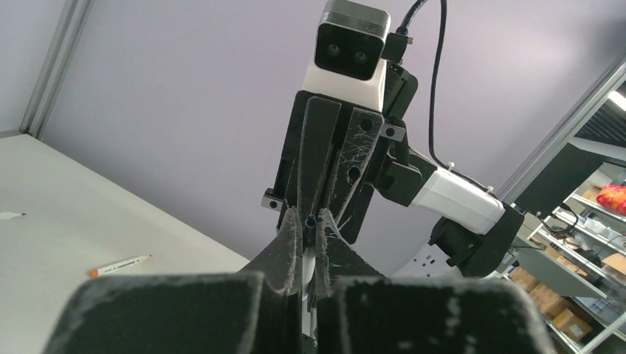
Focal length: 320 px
(1) Under 0.4 metres from the camera, the surface at (563,47)?
Solution: No
(2) the surface at (605,266) or the surface at (240,19) nearer to camera
Use a full sentence.
Solution: When the surface at (605,266) and the surface at (240,19) are compared by distance to the camera, the closer is the surface at (240,19).
(3) Between the surface at (83,204) and the surface at (229,146), which is nearer the lens? Use a full sentence.
Solution: Of the surface at (229,146) and the surface at (83,204), the lower depth value goes to the surface at (83,204).
